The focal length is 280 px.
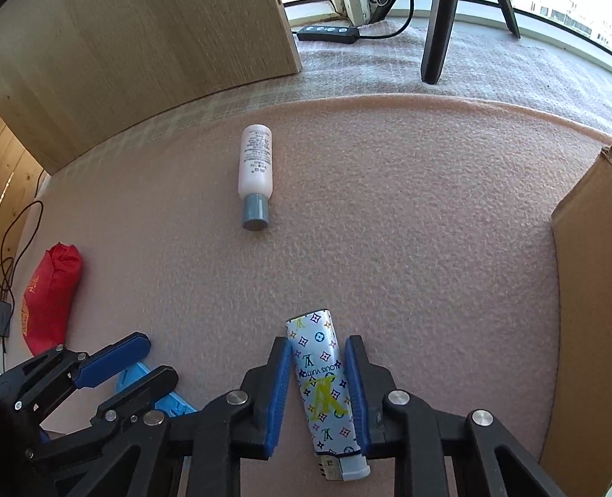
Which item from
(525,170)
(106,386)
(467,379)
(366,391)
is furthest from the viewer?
(106,386)

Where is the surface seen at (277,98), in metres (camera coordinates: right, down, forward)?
(-0.025, -0.128, 0.210)

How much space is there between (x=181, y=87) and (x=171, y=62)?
3.3 cm

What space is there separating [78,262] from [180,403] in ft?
0.565

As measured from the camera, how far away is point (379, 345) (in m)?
0.119

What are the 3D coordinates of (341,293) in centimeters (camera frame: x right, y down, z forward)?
(1.7, 2.2, 13.3)

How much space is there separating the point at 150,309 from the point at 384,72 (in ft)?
0.831

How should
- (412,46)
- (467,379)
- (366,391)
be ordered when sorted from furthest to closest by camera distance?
(412,46) > (467,379) > (366,391)

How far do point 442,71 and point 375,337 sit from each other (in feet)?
0.708

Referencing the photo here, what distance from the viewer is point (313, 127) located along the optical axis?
0.180 metres

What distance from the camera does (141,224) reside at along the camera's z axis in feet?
0.651

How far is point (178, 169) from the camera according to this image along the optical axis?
0.680 feet

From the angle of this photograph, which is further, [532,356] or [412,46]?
[412,46]

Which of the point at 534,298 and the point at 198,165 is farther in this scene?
the point at 198,165

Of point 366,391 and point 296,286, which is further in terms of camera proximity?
point 296,286

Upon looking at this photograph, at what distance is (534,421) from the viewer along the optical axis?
3.14 inches

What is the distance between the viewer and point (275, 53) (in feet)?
0.653

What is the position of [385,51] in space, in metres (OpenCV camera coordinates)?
(0.070, -0.186, 0.201)

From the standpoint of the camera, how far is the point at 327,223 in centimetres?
14.9

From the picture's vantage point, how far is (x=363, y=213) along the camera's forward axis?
0.145m

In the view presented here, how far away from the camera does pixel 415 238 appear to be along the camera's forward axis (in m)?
0.133

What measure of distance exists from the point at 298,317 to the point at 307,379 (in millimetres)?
29
